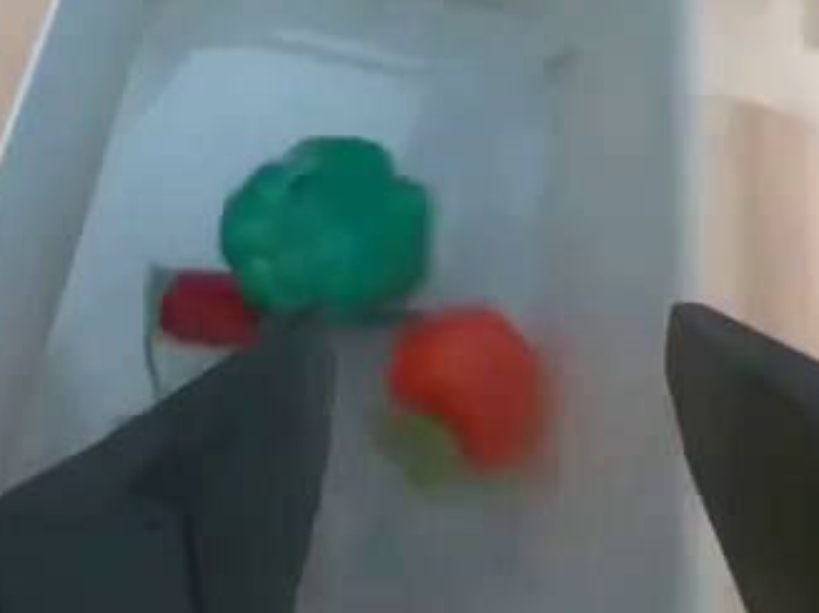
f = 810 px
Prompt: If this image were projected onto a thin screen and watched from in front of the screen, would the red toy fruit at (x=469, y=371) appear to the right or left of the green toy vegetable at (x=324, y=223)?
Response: right

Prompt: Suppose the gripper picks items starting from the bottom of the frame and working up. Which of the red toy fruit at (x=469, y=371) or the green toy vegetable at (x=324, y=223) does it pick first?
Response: the red toy fruit

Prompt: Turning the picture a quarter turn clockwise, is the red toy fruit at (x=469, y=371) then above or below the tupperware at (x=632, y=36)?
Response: above

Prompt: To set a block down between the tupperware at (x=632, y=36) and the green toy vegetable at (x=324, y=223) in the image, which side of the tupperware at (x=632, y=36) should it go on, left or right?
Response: left

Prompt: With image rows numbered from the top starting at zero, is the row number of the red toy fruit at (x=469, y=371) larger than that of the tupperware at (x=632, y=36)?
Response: yes

